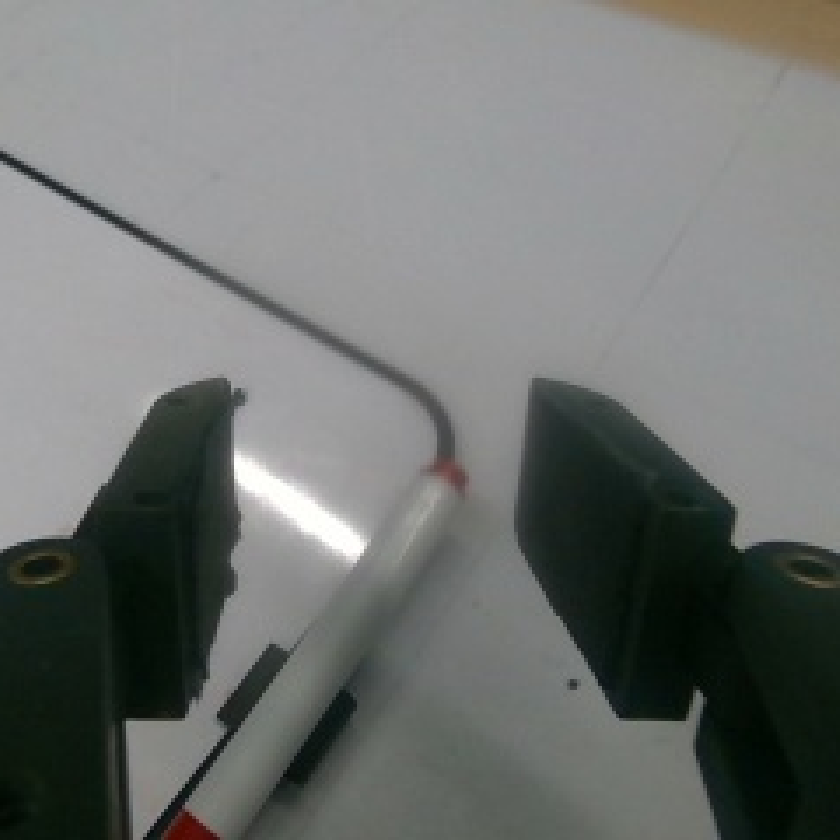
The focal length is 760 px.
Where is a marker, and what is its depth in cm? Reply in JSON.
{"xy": [222, 806], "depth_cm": 12.5}
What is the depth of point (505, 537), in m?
0.156
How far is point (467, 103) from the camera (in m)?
0.239
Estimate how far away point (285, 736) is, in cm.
12.8
